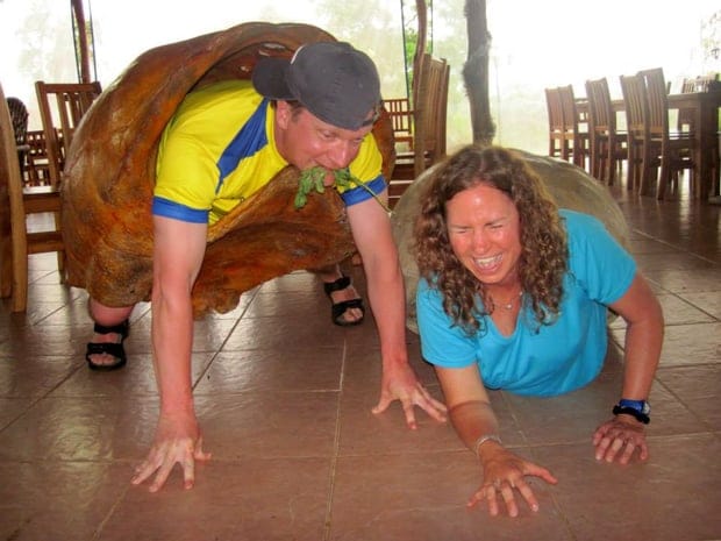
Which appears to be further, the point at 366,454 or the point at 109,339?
the point at 109,339

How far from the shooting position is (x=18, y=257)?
3326 millimetres

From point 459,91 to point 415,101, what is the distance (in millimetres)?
6587

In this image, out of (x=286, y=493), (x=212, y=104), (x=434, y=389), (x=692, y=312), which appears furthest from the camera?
(x=692, y=312)

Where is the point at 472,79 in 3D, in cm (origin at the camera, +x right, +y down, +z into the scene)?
(149, -253, 951)

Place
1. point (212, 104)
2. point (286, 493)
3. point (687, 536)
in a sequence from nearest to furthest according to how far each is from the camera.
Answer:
point (687, 536)
point (286, 493)
point (212, 104)

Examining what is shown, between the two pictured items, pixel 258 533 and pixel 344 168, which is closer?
pixel 258 533

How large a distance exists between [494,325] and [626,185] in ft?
19.6

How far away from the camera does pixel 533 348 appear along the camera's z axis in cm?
175

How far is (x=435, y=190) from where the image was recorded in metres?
1.62

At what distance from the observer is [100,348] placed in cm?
251

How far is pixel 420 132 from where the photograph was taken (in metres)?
3.88

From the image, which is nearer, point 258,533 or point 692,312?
point 258,533

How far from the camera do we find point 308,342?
8.88ft

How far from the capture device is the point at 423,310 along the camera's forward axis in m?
1.73

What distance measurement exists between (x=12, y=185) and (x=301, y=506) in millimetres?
2412

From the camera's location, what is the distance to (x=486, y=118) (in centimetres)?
967

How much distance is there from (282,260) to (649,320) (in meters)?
1.30

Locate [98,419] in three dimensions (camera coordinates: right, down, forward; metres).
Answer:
(-0.75, 0.42, 2.05)

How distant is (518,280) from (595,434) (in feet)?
1.33

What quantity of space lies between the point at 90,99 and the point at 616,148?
5.14m

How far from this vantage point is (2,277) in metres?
3.60

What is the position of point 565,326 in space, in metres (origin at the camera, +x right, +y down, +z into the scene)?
(0.49, 0.13, 1.72)
